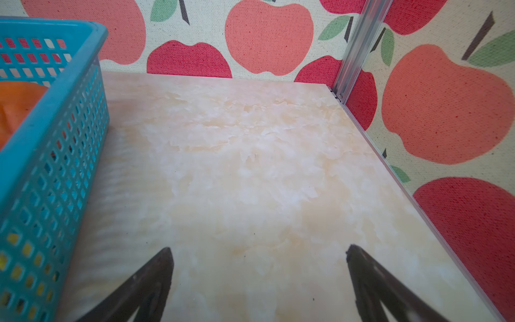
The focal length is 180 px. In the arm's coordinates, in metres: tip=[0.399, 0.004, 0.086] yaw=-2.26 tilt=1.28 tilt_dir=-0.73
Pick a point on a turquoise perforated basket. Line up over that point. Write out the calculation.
Turquoise perforated basket: at (56, 156)
Where the gripper would land: (248, 294)
Offset right in the picture: about -0.144 m
Offset up in the picture: about 0.056 m
Picture right, in the arm's axes = (cos(yaw), sin(yaw)) = (cos(-2.26), sin(-2.26)) = (-0.636, -0.772)
Picture up, in the arm's axes = (-sin(yaw), cos(yaw)) = (0.772, -0.636)
Move = offset right * picture right + offset up * picture up = -0.144 * (-0.636, -0.772) + 0.056 * (0.772, -0.636) = (0.135, 0.076) m
Goal = tip + move = (0.399, 0.004) + (0.135, 0.076) = (0.534, 0.080) m
Distance to move = sqrt(0.135^2 + 0.076^2) = 0.155 m
Lined up to begin with (within 0.02 m)? 0.155 >= 0.02, so no
